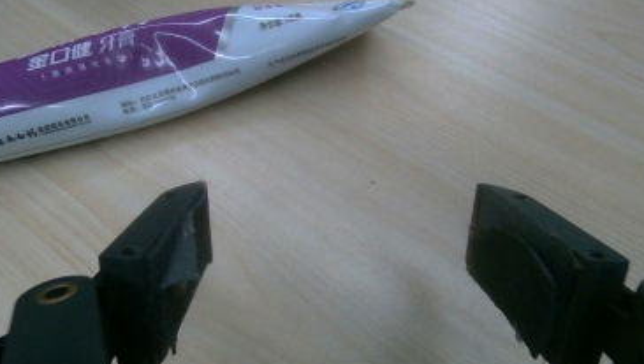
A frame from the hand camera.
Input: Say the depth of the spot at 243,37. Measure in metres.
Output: About 0.140 m
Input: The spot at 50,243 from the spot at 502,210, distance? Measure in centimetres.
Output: About 14.1 cm
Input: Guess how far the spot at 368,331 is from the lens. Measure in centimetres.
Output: About 11.9 cm
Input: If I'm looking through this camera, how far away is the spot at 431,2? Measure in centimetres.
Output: About 19.3 cm
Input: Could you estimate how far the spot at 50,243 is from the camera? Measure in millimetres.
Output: About 128 mm
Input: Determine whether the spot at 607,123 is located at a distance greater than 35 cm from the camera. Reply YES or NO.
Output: NO
